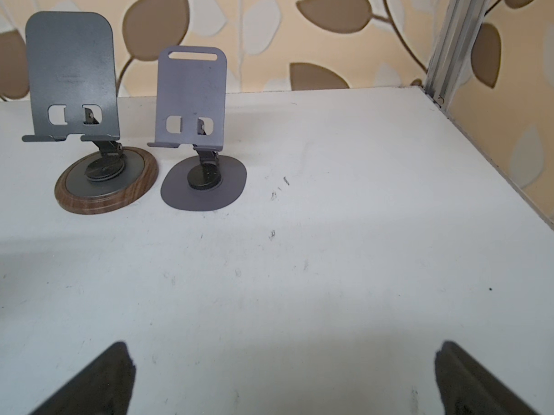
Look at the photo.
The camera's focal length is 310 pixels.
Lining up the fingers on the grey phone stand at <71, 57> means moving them one hundred seventy-two millimetres left and sixty-six millimetres up.
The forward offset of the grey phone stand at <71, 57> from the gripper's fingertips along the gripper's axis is two hundred five millimetres.
